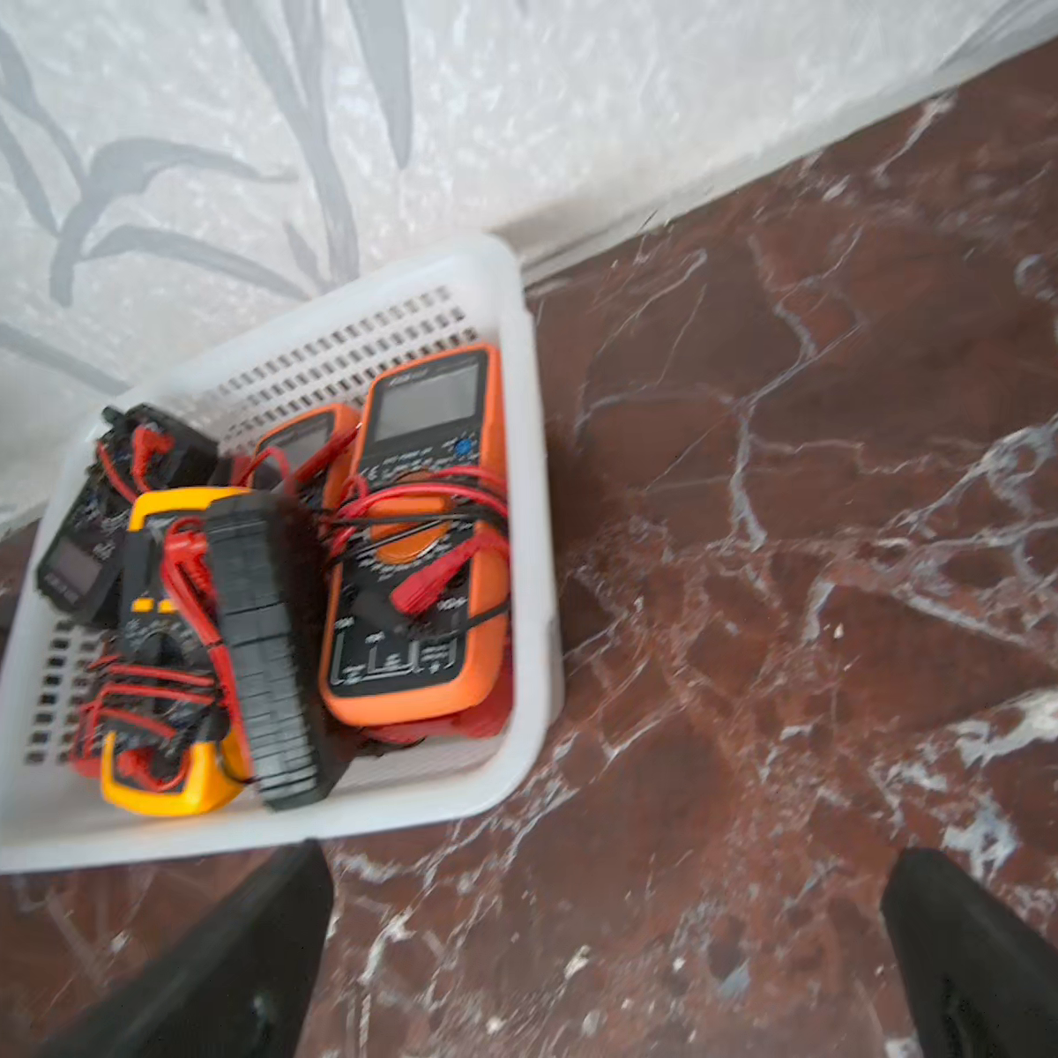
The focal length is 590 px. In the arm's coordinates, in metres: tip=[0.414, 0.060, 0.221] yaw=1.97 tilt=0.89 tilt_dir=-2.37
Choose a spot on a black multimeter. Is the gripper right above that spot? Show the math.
Black multimeter: at (263, 659)
Where the gripper would land: (786, 801)
Offset right in the image ≈ -0.173 m
Offset up in the image ≈ 0.049 m
Image right, in the arm's axes = (cos(yaw), sin(yaw)) = (cos(1.97), sin(1.97)) = (-0.389, 0.921)
Image up, in the arm's axes = (-sin(yaw), cos(yaw)) = (-0.921, -0.389)
Move = offset right × image right + offset up × image up = -0.173 × (-0.389, 0.921) + 0.049 × (-0.921, -0.389) = (0.022, -0.178) m
Goal = tip + move = (0.414, 0.060) + (0.022, -0.178) = (0.436, -0.118) m
Length of the move = √(0.022² + (-0.178)²) = 0.179 m
Lined up (within 0.02 m)? 0.179 ≥ 0.02, so no
